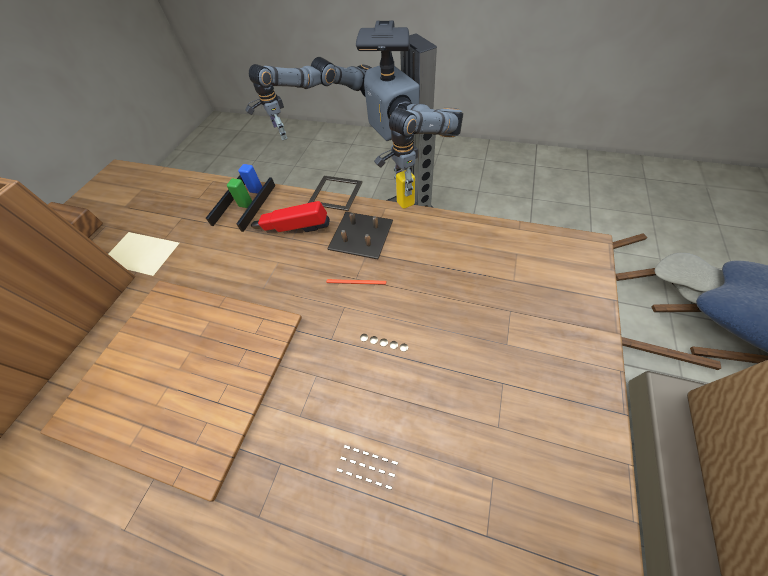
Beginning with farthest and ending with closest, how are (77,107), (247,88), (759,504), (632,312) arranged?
1. (247,88)
2. (77,107)
3. (632,312)
4. (759,504)

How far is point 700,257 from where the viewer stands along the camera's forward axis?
2.194 metres

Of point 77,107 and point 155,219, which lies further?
point 77,107

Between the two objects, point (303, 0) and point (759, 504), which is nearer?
point (759, 504)

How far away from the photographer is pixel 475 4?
90.24 inches

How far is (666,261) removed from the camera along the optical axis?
6.594 ft

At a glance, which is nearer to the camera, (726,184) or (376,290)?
(376,290)

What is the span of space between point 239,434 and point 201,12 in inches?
142.27

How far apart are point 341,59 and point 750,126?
3.202 metres

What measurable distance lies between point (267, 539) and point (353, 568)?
9.01 inches

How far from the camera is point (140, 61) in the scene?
285.0 centimetres

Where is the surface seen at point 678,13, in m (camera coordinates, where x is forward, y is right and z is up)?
(2.048, 1.841, 1.716)

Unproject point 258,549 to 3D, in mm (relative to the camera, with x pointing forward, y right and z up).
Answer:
(820, -314, -655)

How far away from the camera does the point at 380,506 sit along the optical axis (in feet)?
2.794

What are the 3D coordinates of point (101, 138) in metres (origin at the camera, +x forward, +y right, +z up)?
(2.682, -2.313, 1.224)

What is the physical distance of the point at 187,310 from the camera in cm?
120.0

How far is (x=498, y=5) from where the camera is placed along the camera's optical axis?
7.420 feet

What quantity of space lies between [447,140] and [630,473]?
2923mm

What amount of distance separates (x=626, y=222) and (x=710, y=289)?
2.383 feet

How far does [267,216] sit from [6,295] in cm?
81.0

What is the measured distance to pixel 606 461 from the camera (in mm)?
871

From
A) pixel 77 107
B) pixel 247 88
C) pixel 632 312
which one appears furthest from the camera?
pixel 247 88

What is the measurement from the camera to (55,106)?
7.743ft
